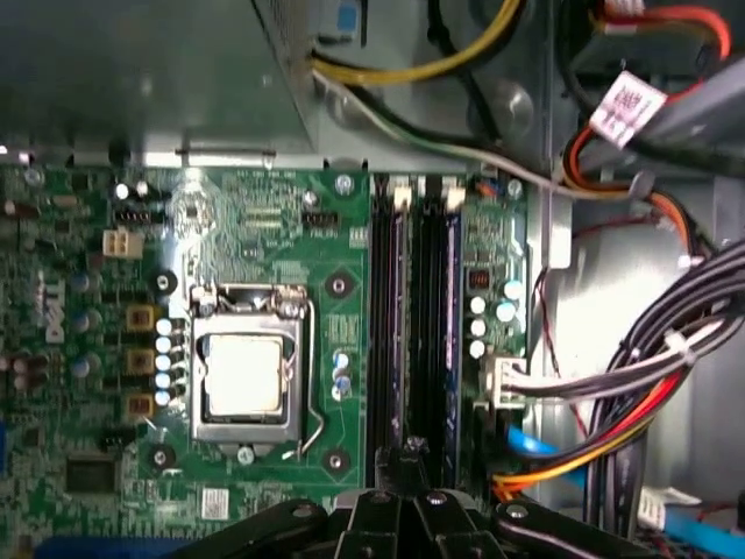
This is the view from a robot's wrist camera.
How wide is the processor socket at (246, 375) from the gripper's point of view?
Around 3.2 centimetres, I'd say.
How far away from the viewer does the processor socket at (246, 375) sit?
It's 19.1 centimetres away.
